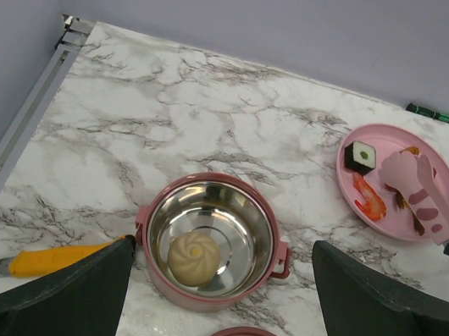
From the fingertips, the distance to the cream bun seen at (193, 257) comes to 0.215 meters.
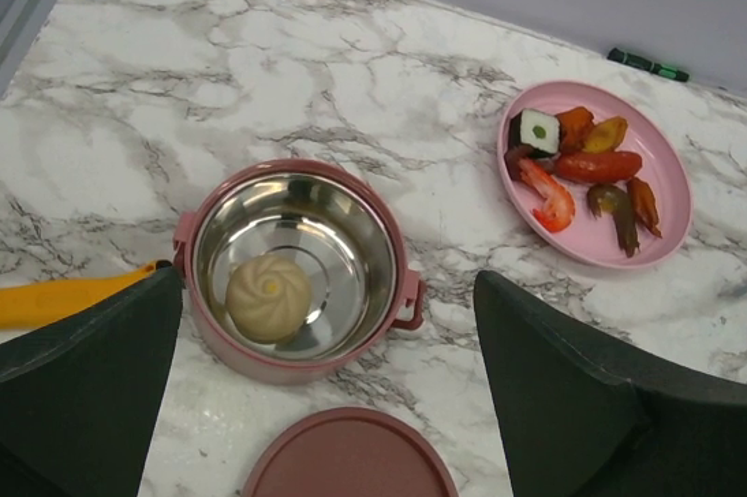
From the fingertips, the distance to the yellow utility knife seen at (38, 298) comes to 0.280 meters.
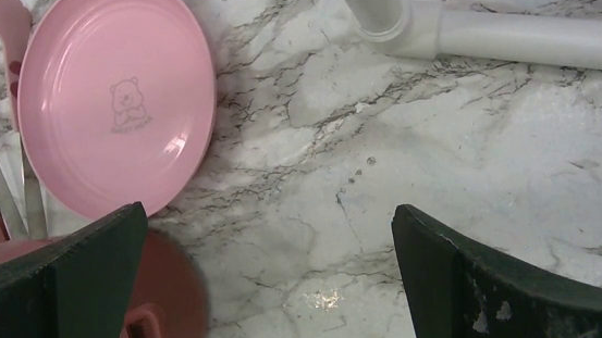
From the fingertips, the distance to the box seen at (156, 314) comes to 0.146 meters.
